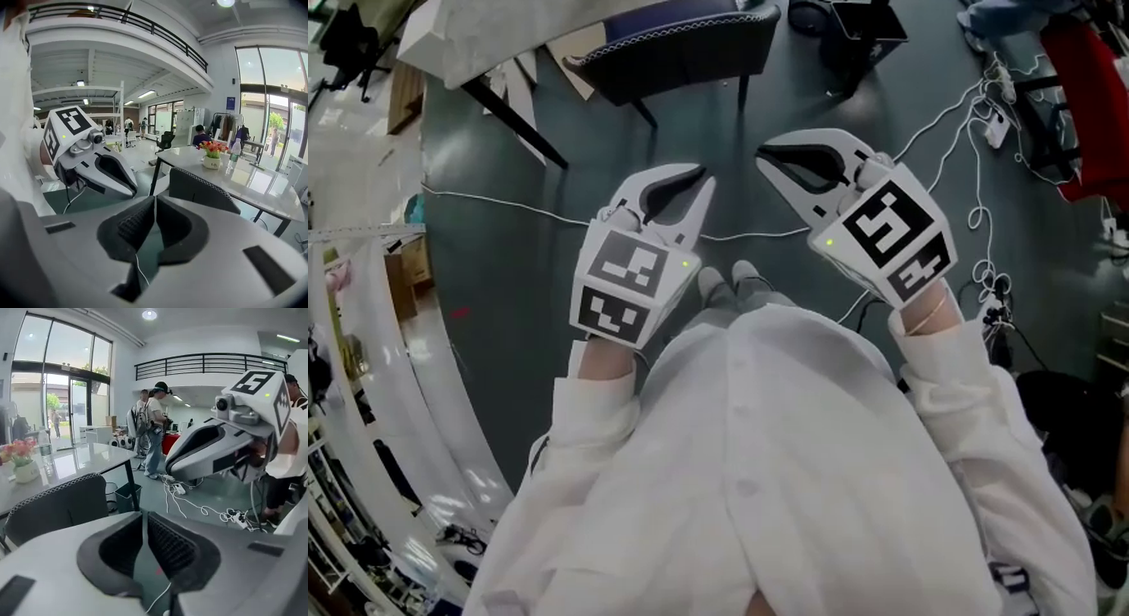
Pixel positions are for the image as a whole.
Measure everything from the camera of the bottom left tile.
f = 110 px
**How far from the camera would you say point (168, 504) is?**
141.7 cm

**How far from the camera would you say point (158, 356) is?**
384.0 cm

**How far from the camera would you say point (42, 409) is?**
229.1 cm

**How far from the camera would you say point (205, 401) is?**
467.4 cm

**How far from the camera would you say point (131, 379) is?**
442.3 cm

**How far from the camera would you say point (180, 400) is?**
527.4 cm

